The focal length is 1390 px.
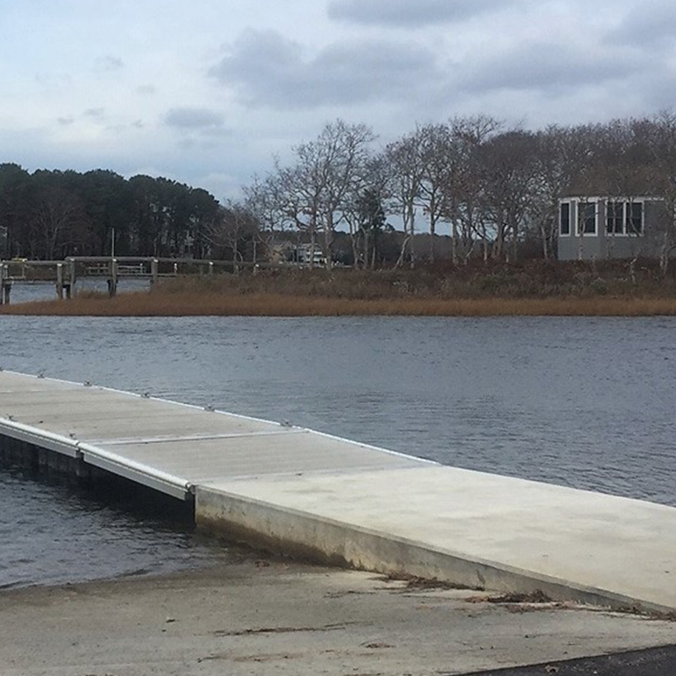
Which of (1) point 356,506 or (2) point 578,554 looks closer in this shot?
(2) point 578,554

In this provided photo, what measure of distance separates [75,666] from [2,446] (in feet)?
35.7

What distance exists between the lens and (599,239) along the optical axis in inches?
2898

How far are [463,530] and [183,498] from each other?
374 cm

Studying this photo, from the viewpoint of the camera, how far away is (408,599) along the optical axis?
29.6ft

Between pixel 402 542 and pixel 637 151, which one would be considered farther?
pixel 637 151

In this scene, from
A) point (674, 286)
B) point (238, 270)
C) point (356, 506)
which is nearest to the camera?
point (356, 506)

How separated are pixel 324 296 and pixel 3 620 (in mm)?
52171

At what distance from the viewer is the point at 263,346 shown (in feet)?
138

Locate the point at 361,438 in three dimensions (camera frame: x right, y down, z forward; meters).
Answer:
(0.33, 1.47, 20.54)

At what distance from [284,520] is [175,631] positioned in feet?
9.74

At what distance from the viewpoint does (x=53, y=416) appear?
18345 millimetres

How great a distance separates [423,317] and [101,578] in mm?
45161

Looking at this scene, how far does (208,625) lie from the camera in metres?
8.74

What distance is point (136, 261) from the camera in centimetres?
7787

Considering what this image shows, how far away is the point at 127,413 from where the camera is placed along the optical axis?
18576 mm

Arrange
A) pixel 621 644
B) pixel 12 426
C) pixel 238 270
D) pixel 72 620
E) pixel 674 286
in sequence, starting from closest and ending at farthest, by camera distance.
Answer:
pixel 621 644 → pixel 72 620 → pixel 12 426 → pixel 674 286 → pixel 238 270

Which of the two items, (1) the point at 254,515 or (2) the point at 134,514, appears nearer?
(1) the point at 254,515

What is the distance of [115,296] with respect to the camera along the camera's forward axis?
62937 millimetres

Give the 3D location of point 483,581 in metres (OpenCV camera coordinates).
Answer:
(0.94, 1.57, 9.15)

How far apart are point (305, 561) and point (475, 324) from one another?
4099 centimetres

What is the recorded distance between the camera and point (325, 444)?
51.5ft

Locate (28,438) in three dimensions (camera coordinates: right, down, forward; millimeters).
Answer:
(-3795, 1232, 16961)
